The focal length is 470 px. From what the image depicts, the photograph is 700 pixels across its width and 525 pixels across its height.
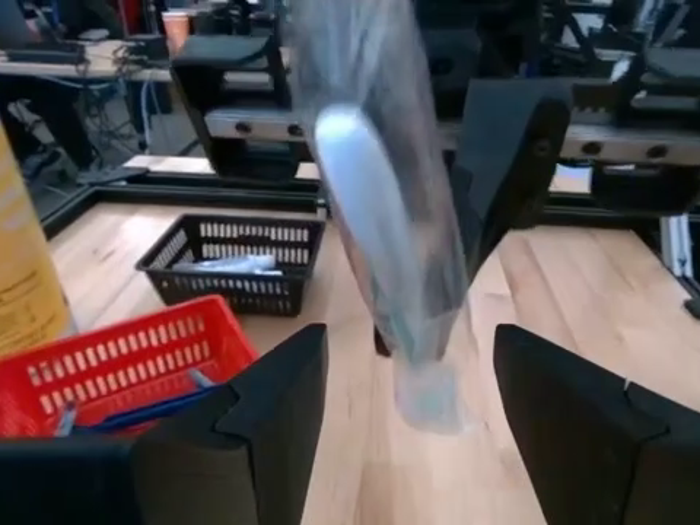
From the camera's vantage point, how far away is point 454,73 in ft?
0.500

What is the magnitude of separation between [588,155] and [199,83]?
0.136 metres

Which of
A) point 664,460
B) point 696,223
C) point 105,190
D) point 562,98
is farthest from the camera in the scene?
point 105,190

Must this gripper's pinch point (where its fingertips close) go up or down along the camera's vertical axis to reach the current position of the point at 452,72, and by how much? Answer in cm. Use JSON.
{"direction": "up", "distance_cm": 8.2}

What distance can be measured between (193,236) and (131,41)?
6.478ft

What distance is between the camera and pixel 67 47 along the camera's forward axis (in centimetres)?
207.0

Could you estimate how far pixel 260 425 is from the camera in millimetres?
64

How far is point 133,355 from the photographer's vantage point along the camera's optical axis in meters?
0.358

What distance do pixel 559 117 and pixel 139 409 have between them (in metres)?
0.318

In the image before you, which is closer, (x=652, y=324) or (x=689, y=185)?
(x=689, y=185)

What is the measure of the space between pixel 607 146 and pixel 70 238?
598mm

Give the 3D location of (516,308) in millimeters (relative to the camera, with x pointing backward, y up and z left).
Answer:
(-461, -46, -166)

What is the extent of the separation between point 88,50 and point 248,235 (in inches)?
79.48

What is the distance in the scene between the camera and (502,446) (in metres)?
0.324

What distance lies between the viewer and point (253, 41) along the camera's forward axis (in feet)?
0.514

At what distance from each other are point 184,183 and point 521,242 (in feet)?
1.570

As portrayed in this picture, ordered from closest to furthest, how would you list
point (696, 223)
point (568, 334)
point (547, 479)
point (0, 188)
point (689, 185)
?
point (547, 479) < point (689, 185) < point (0, 188) < point (568, 334) < point (696, 223)

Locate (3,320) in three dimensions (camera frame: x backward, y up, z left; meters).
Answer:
(-0.350, -0.042, 0.251)

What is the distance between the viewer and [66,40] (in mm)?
2163

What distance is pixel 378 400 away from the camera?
0.361 meters

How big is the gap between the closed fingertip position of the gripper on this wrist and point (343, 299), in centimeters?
36.4

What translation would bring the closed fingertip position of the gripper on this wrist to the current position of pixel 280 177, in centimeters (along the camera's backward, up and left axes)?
(-8.6, 5.5, 4.3)

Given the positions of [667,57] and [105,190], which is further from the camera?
[105,190]

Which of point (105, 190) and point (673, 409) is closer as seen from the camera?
point (673, 409)

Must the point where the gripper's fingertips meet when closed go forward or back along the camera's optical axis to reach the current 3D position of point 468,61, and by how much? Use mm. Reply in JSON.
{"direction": "forward", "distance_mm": 41}

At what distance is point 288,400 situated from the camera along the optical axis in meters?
0.074

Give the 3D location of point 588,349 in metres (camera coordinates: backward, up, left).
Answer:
(-0.410, -0.078, -0.213)
